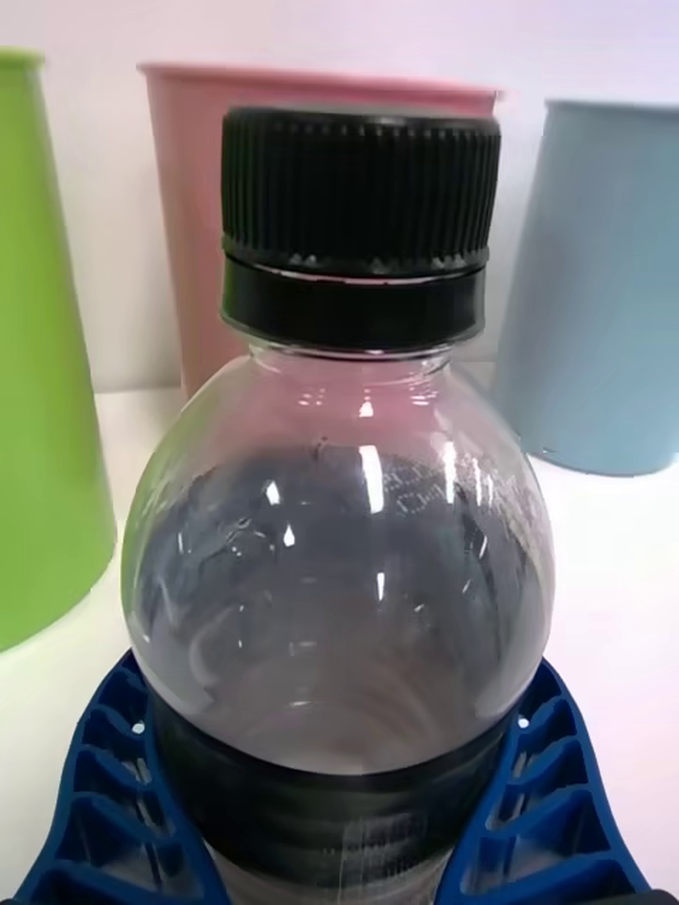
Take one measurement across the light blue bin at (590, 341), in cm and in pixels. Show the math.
Actual size ≈ 22.3 cm
Opposite edges: (585, 105), (585, 470)
Size in the image = 470 − 105 = 365 px
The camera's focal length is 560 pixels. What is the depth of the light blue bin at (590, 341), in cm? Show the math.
Distance from the camera = focal length × actual size ÷ size in the image = 560 × 22.3 ÷ 365 = 34.2 cm
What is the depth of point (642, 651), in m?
0.262
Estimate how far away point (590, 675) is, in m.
0.250
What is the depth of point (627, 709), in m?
0.235
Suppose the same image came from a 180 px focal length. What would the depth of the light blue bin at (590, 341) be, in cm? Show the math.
Distance from the camera = focal length × actual size ÷ size in the image = 180 × 22.3 ÷ 365 = 11.0 cm
